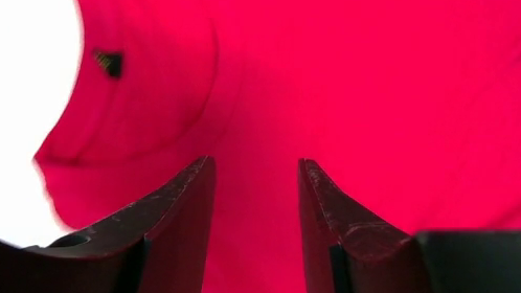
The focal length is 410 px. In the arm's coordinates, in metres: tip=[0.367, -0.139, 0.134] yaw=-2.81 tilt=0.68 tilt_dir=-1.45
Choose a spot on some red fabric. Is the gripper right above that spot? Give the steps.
Red fabric: at (397, 26)
Spot straight below the gripper: (232, 107)
Offset right in the image: about 0.106 m
Offset up in the image: about 0.050 m
Image right, in the arm's axes = (cos(yaw), sin(yaw)) = (cos(-2.81), sin(-2.81)) = (-0.946, -0.326)
Image up, in the arm's axes = (-sin(yaw), cos(yaw)) = (0.326, -0.946)
Move = offset right * image right + offset up * image up = 0.106 * (-0.946, -0.326) + 0.050 * (0.326, -0.946) = (-0.084, -0.082) m
New position = tip + move = (0.367, -0.139) + (-0.084, -0.082) = (0.283, -0.221) m
Distance to move = sqrt((-0.084)^2 + (-0.082)^2) = 0.117 m
Lined up (within 0.02 m)? 0.117 >= 0.02, so no
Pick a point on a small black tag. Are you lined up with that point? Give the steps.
Small black tag: at (111, 61)
Spot straight below the gripper: (232, 107)
Offset right in the image: about -0.073 m
Offset up in the image: about 0.030 m
Image right, in the arm's axes = (cos(yaw), sin(yaw)) = (cos(-2.81), sin(-2.81)) = (-0.946, -0.326)
Image up, in the arm's axes = (-sin(yaw), cos(yaw)) = (0.326, -0.946)
Move = offset right * image right + offset up * image up = -0.073 * (-0.946, -0.326) + 0.030 * (0.326, -0.946) = (0.079, -0.005) m
New position = tip + move = (0.367, -0.139) + (0.079, -0.005) = (0.446, -0.144) m
Distance to move = sqrt(0.079^2 + (-0.005)^2) = 0.079 m
Lined up (within 0.02 m)? 0.079 >= 0.02, so no
